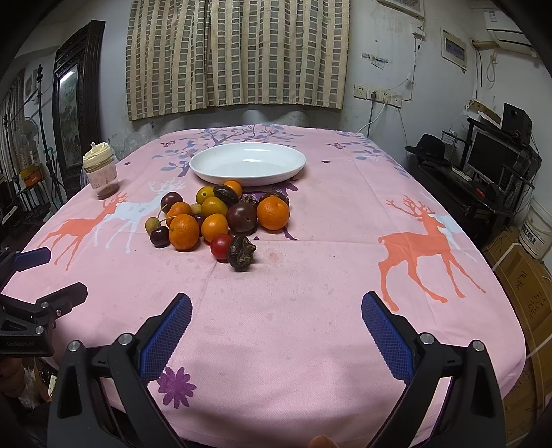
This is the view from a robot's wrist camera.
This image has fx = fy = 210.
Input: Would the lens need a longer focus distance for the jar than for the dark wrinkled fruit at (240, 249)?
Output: yes
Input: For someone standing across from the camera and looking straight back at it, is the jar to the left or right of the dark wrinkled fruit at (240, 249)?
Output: right
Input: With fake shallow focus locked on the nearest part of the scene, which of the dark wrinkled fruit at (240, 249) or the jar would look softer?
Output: the jar
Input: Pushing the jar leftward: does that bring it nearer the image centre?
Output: no
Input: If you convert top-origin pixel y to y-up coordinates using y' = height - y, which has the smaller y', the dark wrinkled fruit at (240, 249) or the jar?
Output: the dark wrinkled fruit
